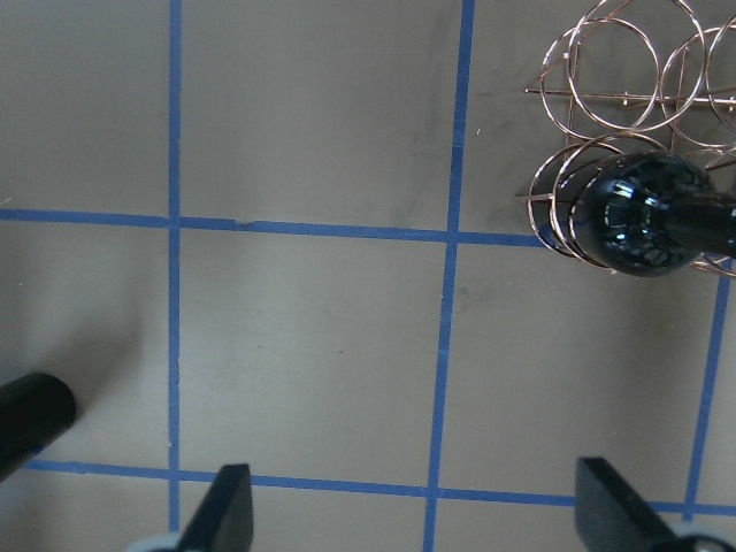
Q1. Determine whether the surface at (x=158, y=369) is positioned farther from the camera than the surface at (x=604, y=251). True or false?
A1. true

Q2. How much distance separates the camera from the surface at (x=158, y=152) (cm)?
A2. roughly 46.1 cm

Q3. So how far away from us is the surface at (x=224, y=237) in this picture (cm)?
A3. roughly 47.0 cm

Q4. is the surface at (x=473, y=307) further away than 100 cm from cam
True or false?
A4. false

